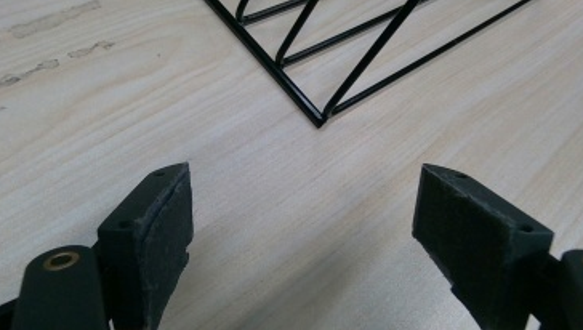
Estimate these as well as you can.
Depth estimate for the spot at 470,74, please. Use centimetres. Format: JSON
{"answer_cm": 18.5}
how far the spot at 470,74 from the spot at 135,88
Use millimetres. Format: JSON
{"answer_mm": 164}
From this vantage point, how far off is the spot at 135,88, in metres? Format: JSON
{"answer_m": 0.142}
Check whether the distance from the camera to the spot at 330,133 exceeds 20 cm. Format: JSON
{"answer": false}
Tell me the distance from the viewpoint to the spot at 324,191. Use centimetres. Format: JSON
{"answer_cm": 13.7}
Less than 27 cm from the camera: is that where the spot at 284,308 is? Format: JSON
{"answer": true}
